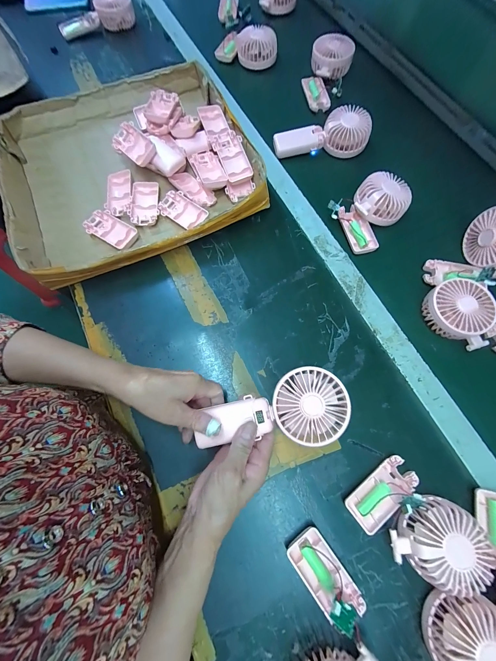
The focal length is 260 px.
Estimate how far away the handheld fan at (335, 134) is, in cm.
48.9
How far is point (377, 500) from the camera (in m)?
0.310
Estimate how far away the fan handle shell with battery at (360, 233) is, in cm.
44.7
